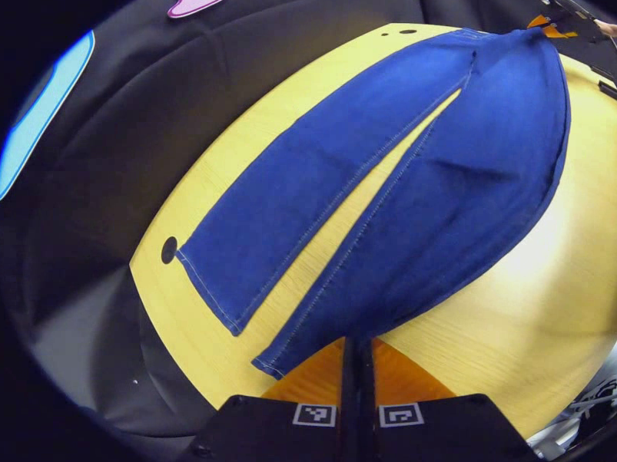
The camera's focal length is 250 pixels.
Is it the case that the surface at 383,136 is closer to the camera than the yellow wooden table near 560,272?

No.

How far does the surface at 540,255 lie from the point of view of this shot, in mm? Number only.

158

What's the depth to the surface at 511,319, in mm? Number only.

153

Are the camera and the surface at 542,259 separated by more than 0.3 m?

No.

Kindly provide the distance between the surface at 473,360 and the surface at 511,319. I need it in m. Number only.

0.056

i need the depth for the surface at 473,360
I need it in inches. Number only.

6.1

